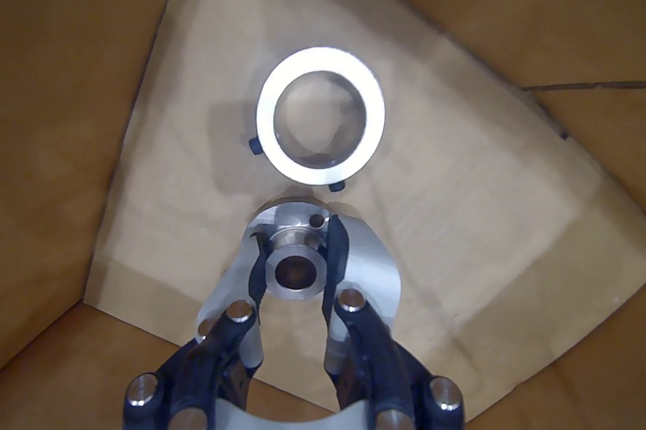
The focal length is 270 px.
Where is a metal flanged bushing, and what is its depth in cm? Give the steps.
Position in the image: (310, 60)
Edges: (317, 184), (323, 47)
Size in pixels = sqrt((323 - 317)**2 + (184 - 47)**2) = 137 px
Real size ~ 4.9 cm
Distance from the camera = focal length * real size / size in pixels = 270 * 4.9 / 137 = 9.7 cm
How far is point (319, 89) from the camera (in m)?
0.110
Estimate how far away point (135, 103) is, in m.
0.119
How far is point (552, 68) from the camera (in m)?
0.078
